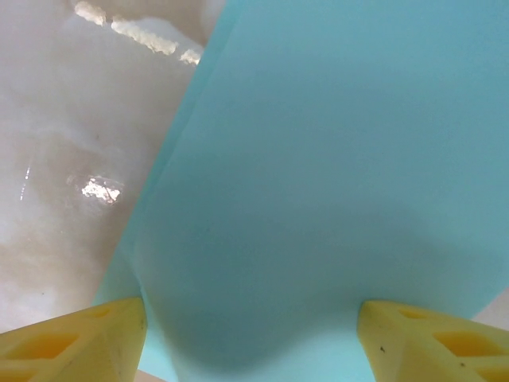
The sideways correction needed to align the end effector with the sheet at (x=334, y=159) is 1.8 centimeters to the right.
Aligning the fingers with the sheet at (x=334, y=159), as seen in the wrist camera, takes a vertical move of 4.8 centimeters up.
